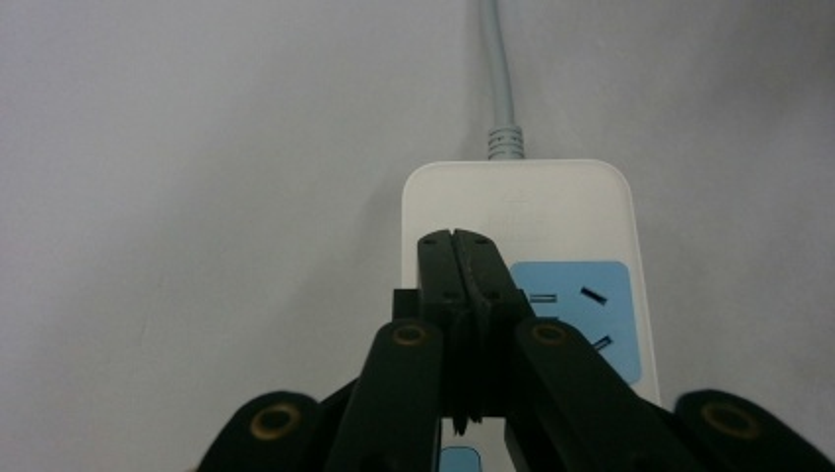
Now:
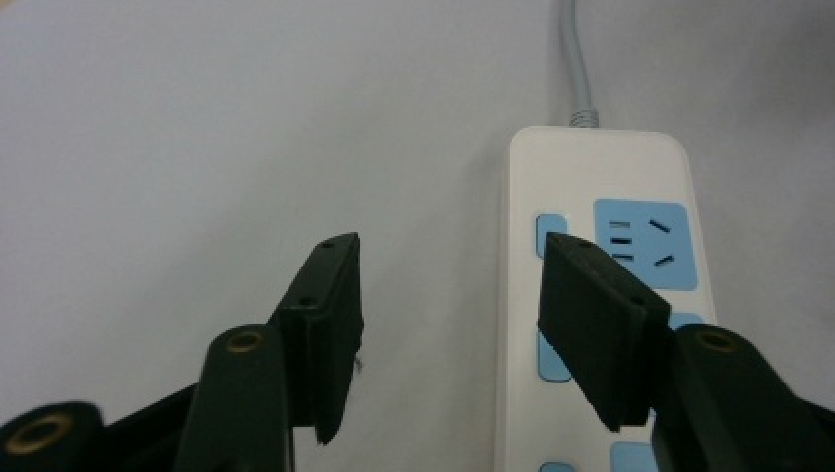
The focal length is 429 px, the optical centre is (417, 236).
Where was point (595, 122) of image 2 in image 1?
[517, 144]
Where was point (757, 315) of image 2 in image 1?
[720, 372]
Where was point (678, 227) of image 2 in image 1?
[617, 295]
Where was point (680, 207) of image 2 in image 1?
[620, 266]
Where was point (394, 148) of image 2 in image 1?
[277, 189]
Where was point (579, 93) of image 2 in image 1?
[501, 96]
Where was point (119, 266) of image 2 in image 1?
out of view
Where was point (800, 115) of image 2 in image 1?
[774, 100]
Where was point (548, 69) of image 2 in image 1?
[465, 63]
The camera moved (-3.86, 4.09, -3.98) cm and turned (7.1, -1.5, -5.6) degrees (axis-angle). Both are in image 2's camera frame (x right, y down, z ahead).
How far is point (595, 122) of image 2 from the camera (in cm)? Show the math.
Same point in image 1: (517, 144)
Lens distortion: small
Without the rotation = (517, 144) rotated by (-7.1, 1.5, 5.6) degrees = (533, 208)
Parallax in y = 208 - 122 = 86 px
Pixels from centre = 208 - 236 = -28 px
Depth = (focal length * move down - pixels from centre * move ahead) / parallax = (429 * 4.09 - (-28) * (-3.98)) / 86 = (1754.61 - 111.44) / 86 = 1643.17 / 86 = 19.1 cm
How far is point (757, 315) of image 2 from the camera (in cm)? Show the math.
Same point in image 1: (720, 372)
Lens distortion: small
Without the rotation = (720, 372) rotated by (-7.1, 1.5, 5.6) degrees = (736, 469)
Parallax in y = 469 - 315 = 154 px
Pixels from centre = 469 - 236 = 233 px
Depth = (focal length * move down - pixels from centre * move ahead) / parallax = (429 * 4.09 - 233 * (-3.98)) / 154 = (1754.61 - (-927.34)) / 154 = 2681.95 / 154 = 17.4 cm
